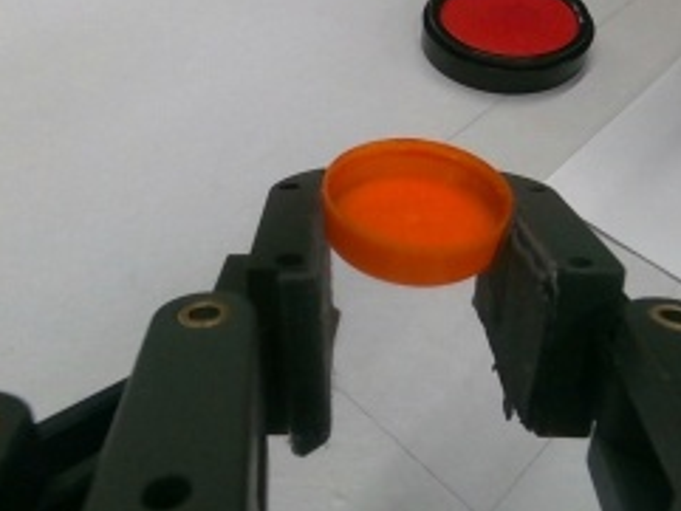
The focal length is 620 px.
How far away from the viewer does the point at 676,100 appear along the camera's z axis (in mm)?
236

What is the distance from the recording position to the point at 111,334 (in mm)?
178

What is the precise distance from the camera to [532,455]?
152 mm

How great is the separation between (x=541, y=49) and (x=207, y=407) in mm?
221

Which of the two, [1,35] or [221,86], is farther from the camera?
[1,35]

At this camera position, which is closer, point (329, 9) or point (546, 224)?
point (546, 224)

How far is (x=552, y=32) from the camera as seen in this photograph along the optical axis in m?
0.245

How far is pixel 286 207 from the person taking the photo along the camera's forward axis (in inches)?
3.82

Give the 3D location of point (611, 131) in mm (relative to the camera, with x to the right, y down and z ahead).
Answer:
(101, -46, 225)

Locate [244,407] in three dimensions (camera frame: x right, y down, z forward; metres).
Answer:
(-0.009, 0.015, 0.061)

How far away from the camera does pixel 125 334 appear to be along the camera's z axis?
0.178m

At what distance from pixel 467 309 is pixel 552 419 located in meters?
0.094

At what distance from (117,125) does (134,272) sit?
0.236 feet

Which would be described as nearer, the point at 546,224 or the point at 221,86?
the point at 546,224

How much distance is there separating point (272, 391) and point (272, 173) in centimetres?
14.3

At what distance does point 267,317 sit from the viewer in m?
0.082

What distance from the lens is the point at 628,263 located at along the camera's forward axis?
188 mm
